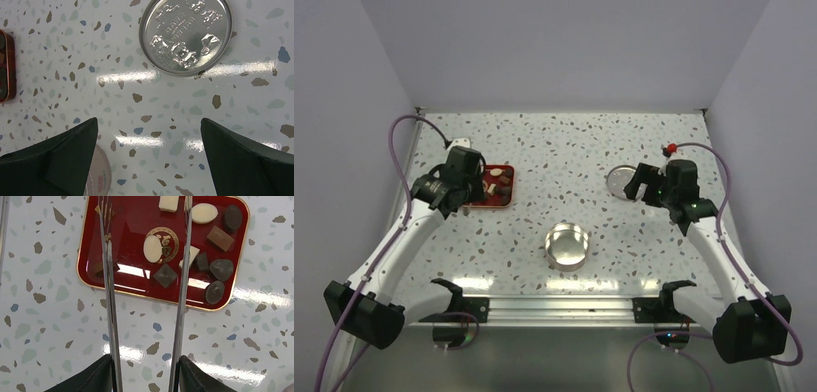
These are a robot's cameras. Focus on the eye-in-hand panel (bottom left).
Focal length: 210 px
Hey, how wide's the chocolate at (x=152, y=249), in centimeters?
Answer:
Somewhere near 3 cm.
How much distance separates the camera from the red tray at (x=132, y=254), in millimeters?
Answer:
It's 324 mm away.
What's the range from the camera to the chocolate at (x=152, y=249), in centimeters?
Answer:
Estimated at 30 cm.
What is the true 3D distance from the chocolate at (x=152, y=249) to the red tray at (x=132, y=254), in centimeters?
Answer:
It comes to 4 cm.
